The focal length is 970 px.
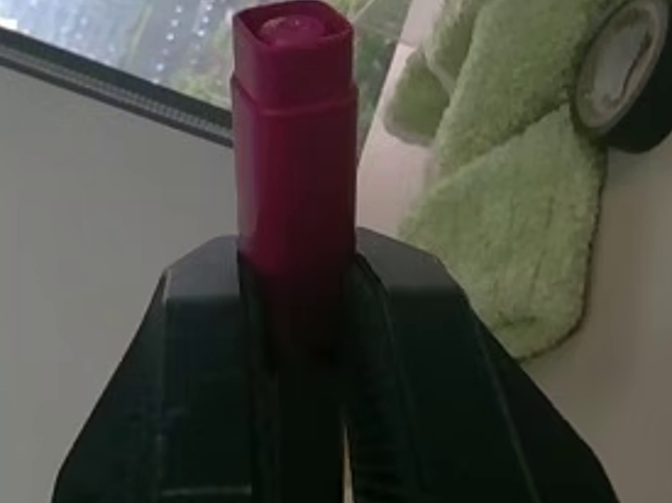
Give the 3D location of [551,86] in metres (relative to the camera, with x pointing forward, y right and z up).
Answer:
(0.339, 0.073, 0.057)

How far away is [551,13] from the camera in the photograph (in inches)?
13.28

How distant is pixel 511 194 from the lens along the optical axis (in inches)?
12.86

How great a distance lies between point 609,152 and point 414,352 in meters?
0.28

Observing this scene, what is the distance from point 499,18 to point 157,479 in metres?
0.31

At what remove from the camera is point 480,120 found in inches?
13.63

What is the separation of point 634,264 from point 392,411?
0.25 m

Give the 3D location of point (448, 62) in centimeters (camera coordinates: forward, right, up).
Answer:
(39.3, 4.4, 7.6)

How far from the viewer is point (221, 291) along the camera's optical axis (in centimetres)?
8.0

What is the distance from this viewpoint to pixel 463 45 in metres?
0.38

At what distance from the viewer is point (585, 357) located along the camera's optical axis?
1.014 ft

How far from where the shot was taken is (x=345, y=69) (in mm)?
82

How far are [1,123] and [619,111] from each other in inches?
19.97

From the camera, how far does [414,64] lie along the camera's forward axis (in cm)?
41.6

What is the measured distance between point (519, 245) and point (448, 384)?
0.25 meters

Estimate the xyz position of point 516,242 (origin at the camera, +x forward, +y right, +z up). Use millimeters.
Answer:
(317, 56, 3)

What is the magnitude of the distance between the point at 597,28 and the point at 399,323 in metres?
0.28

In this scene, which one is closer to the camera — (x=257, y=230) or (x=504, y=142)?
(x=257, y=230)

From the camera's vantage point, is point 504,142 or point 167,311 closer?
point 167,311

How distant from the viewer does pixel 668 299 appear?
0.927 ft
